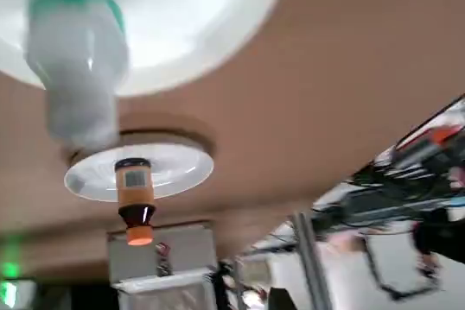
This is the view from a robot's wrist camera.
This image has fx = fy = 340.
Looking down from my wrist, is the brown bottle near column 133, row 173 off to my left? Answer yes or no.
Yes
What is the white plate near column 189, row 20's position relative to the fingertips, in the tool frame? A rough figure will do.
1 centimeter to the right; 15 centimeters up; 8 centimeters forward
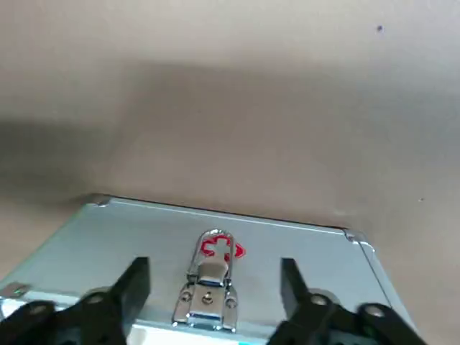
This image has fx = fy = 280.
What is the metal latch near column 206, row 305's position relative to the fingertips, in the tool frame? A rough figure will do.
0 centimeters to the left; 2 centimeters down; 1 centimeter back
